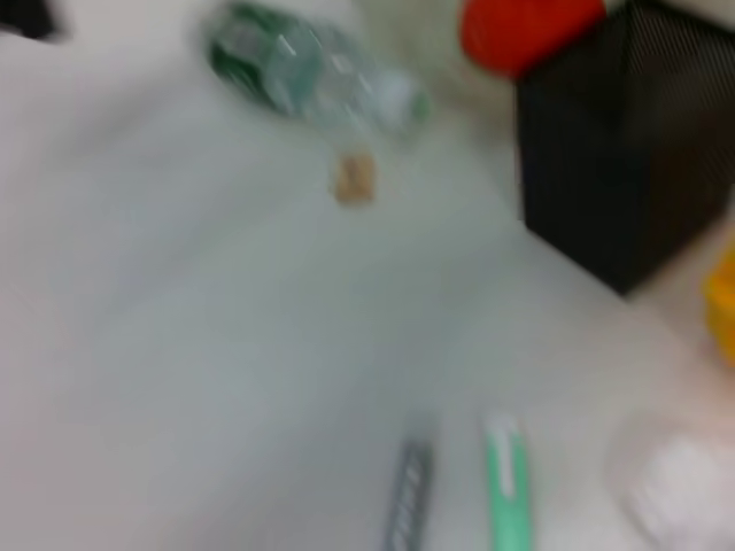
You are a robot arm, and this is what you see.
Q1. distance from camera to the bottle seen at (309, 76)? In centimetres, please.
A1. That's 43.6 centimetres.

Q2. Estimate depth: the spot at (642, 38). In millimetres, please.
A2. It's 315 millimetres away.

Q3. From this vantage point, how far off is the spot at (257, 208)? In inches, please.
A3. The spot at (257, 208) sits about 17.5 inches away.

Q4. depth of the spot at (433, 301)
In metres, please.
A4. Approximately 0.370 metres.

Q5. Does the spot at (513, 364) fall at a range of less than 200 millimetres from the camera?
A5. No

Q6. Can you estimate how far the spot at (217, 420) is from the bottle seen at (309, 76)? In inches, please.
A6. About 8.6 inches, straight-line.

